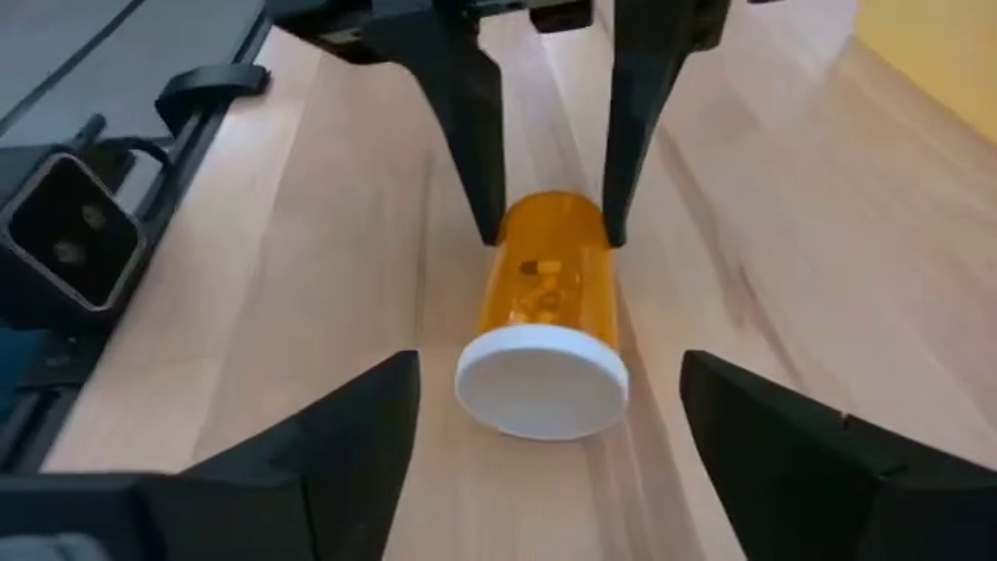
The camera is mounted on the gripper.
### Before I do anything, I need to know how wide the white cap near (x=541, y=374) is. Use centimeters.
4.4 centimeters

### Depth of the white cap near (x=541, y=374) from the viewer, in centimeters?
12.7 centimeters

